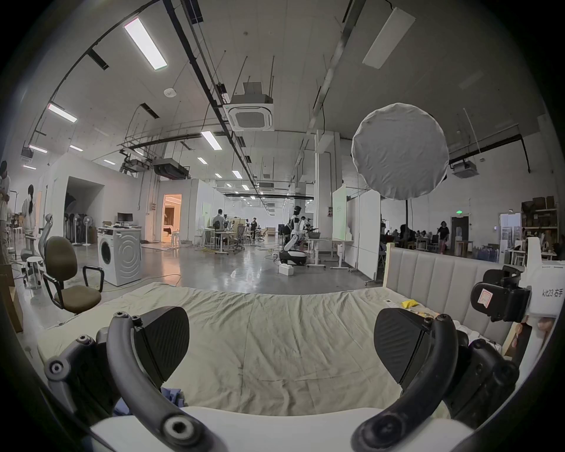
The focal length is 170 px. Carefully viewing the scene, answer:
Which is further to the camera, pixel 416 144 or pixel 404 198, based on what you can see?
pixel 404 198

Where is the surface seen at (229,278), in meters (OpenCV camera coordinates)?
(-1.015, 0.992, 2.992)

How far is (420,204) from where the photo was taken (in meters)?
7.042

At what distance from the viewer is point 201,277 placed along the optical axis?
2.905m

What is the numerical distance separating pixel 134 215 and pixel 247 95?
22.382ft

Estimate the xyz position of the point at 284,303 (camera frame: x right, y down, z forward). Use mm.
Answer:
(13, 500, 1013)

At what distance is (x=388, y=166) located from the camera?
1154 mm

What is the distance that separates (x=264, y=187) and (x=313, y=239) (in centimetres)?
481.7

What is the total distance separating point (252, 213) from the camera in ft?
26.239

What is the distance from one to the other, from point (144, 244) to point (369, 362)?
7.918 meters

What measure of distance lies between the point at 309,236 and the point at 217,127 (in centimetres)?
468.4

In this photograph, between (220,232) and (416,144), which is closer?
(416,144)

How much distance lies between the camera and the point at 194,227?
6583 mm

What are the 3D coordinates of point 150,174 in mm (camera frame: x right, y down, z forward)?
(-5956, -2340, 5809)

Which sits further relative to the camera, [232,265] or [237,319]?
[232,265]

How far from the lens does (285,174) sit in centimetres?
847.0

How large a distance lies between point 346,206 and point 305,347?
4372mm

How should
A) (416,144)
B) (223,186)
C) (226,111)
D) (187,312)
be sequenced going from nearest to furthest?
(187,312) → (416,144) → (226,111) → (223,186)

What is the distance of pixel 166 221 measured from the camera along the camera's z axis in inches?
257.80

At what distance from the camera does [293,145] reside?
7.315 metres

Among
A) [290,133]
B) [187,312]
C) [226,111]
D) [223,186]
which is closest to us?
[187,312]

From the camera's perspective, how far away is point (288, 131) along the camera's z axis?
643.0cm

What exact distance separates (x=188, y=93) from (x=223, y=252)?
5.583m
